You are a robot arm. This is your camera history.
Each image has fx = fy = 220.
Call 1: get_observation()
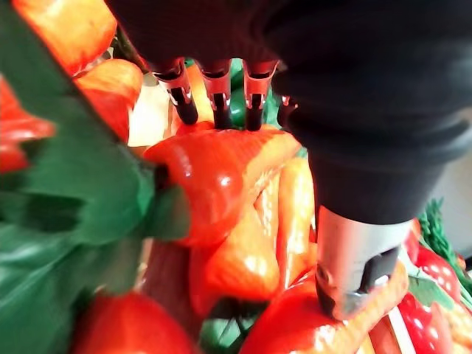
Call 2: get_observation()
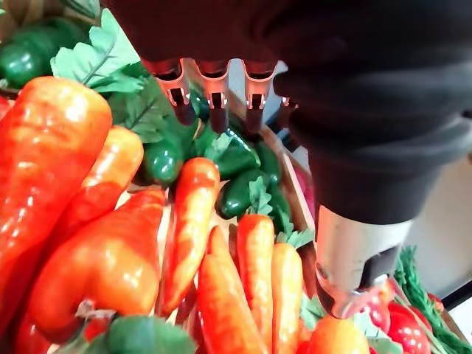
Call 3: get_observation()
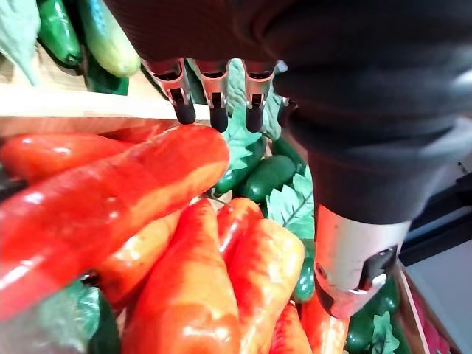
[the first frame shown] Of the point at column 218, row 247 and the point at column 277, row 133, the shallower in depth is the point at column 218, row 247.
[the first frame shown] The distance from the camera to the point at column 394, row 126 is 5.0cm.
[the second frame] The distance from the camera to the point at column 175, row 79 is 12.4cm.
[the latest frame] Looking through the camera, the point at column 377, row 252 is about 7.3cm away.
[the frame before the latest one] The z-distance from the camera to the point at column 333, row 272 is 8.5cm.
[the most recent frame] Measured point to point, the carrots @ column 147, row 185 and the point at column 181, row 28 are 5.7cm apart.
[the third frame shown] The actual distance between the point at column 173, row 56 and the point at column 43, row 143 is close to 6.3cm.
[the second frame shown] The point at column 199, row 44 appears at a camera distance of 7.2cm.
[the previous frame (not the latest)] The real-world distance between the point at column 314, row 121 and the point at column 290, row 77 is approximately 1.3cm.
